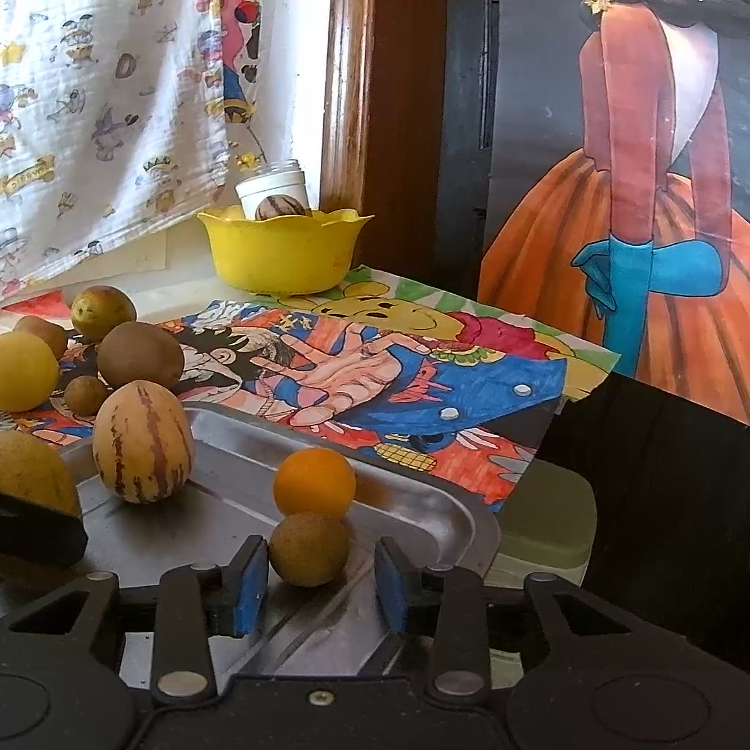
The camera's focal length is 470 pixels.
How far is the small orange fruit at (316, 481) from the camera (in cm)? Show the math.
Physical size: about 3.2 cm
Edge pixels: (274, 479), (356, 484)
Size in pixels = sqrt((356 - 274)^2 + (484 - 479)^2) = 82 px
Distance = focal length * physical size / size in pixels = 470 * 3.2 / 82 = 18.3 cm
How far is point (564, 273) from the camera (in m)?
0.649
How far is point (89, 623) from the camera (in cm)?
6.9
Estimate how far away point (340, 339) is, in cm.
36.7
